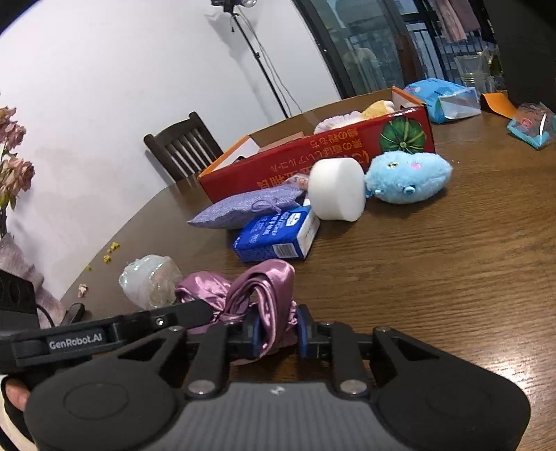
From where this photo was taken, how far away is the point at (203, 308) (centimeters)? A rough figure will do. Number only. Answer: 16
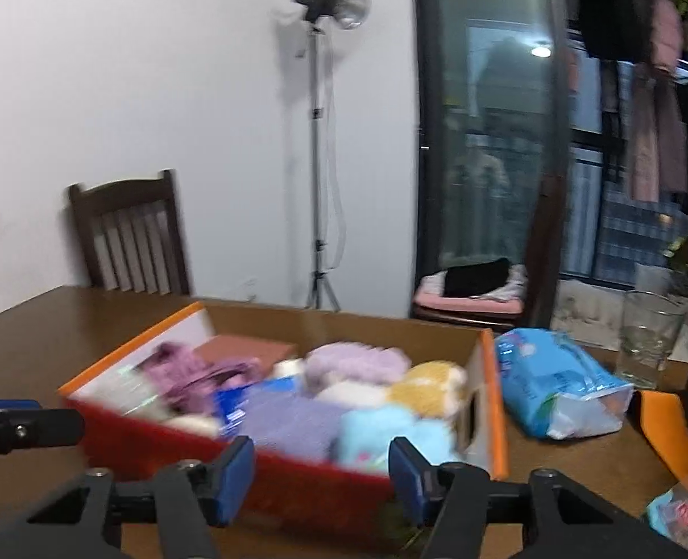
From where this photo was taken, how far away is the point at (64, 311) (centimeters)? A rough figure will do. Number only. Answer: 68
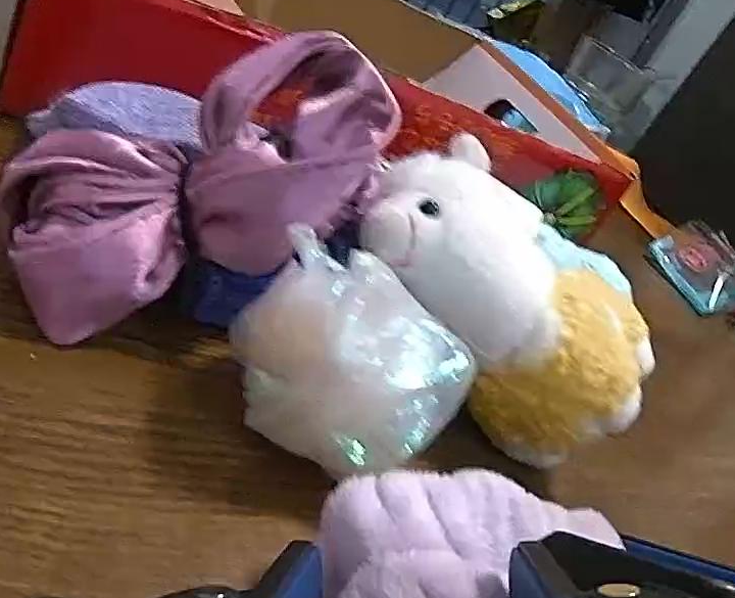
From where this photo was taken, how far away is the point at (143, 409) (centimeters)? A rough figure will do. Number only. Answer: 21
